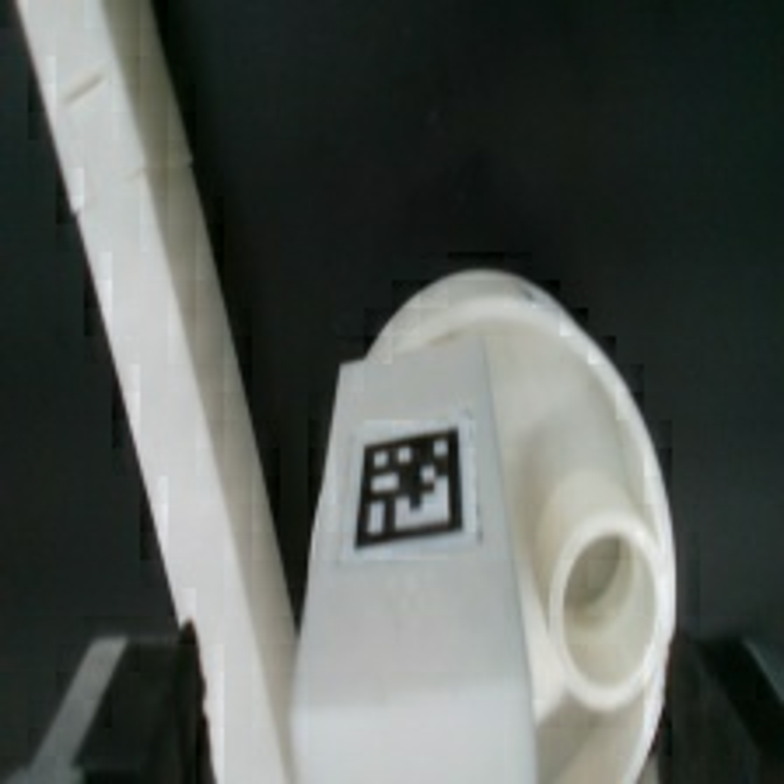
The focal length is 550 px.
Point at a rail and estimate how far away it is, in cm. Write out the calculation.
Location: (159, 386)
Endpoints: (125, 399), (237, 370)
Span in the image = √((237 - 125)² + (399 - 370)²) = 116 px
True span ≈ 3.3 cm
Depth = focal length × true span / span in the image = 550 × 3.3 / 116 = 15.6 cm
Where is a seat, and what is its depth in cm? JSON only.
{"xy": [474, 421], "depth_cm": 11.4}
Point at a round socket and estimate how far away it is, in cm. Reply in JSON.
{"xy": [603, 596], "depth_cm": 17.0}
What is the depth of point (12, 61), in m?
0.172
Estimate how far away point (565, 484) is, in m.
0.166
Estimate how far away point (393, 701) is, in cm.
7.9
